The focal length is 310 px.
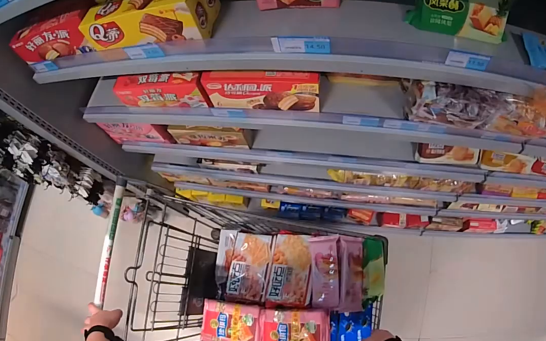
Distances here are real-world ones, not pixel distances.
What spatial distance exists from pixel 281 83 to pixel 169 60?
22.3 cm

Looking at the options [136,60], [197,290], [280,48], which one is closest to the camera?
[280,48]

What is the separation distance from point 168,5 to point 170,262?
0.705 meters

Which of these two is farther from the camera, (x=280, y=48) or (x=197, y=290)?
(x=197, y=290)

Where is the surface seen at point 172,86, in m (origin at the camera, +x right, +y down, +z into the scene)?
(-0.222, -0.188, 0.658)

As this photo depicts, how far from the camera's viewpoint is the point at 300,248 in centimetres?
93.5

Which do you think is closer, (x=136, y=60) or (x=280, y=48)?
(x=280, y=48)

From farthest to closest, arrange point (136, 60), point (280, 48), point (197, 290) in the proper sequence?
point (197, 290) > point (136, 60) > point (280, 48)

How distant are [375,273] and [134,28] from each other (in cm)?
82.8

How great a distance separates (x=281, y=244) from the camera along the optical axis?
961 millimetres

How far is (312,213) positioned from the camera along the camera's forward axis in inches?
56.24

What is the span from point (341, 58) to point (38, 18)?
64.7 centimetres

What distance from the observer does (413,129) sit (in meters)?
0.636

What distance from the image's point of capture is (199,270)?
0.967 m

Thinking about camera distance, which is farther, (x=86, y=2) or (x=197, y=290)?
(x=197, y=290)

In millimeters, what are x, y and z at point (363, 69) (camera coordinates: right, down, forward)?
(149, -158, 470)

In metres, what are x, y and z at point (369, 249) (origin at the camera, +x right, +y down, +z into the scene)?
(0.288, 0.229, 0.871)

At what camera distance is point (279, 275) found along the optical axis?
901mm

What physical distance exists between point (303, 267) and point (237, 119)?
474 mm

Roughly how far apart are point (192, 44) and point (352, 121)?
0.367 meters

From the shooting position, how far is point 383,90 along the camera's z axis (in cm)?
70.1

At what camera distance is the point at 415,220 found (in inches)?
54.69

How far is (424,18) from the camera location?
439 mm
